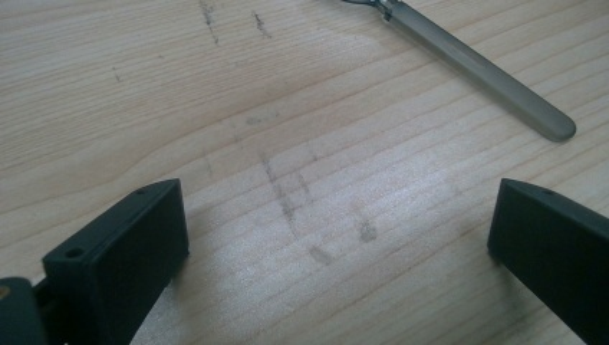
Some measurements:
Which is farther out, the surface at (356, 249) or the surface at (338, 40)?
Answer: surface at (338, 40)
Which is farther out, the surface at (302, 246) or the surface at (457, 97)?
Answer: surface at (457, 97)
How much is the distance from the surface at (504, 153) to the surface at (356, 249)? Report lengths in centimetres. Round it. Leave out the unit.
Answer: 7
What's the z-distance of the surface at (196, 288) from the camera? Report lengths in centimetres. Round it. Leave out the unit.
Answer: 9
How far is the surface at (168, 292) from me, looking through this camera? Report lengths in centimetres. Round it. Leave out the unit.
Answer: 9
